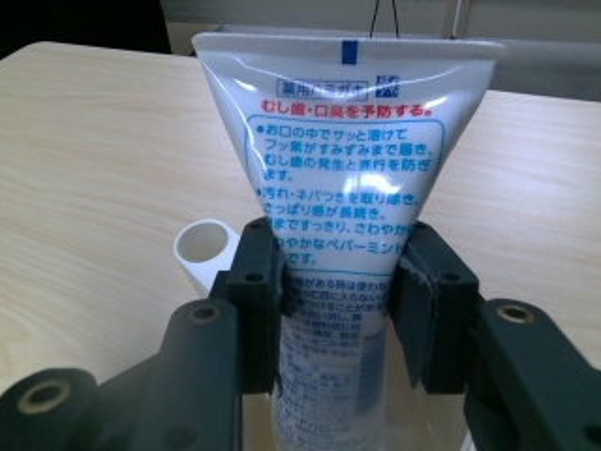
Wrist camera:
What depth would a depth sensor at the camera report for the point at (98, 333)? That's 24.3cm.
What depth does the camera see the tube at (342, 188) at? Roughly 8.7cm from the viewpoint.
Estimate how far from the lens the point at (252, 322) is. 7.6cm or so.
Please tell me the depth of the point at (79, 324) as seen from the camera. It's 24.9cm away.
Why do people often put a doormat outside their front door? It lets people wipe dirt and water off their shoes before going inside.
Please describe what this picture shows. A dark two-fingered gripper is around a white and blue tube with Japanese writing, above a light wood-look table with a white hollow cylinder nearby.
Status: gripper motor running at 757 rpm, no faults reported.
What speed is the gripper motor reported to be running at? The gripper motor is running at 757 rpm.
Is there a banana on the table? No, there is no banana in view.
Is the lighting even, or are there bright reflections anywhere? There are bright reflections on the shiny surface of the tube.
